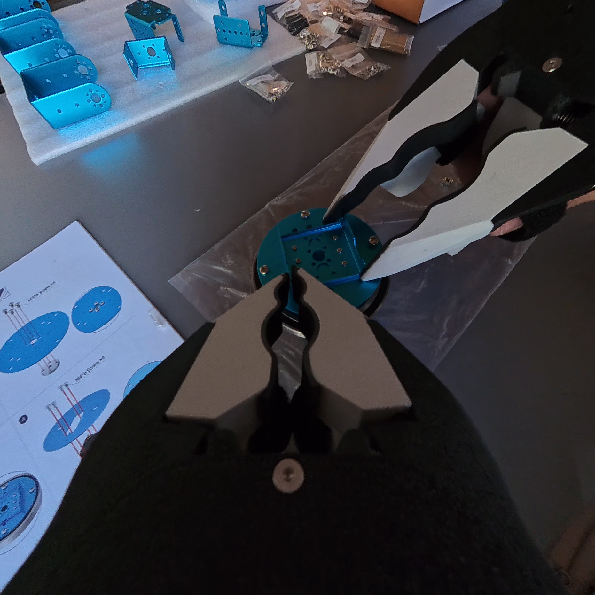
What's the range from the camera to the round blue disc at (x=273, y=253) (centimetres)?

16.7 cm.

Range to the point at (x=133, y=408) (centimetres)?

6.5 cm.

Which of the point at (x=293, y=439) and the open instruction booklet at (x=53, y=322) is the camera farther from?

The open instruction booklet at (x=53, y=322).

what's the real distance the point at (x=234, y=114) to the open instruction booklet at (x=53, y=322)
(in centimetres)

24.8 cm.

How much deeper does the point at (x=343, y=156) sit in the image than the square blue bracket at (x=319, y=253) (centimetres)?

7.1 cm.

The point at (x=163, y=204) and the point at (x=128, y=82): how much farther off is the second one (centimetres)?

5.9 cm.

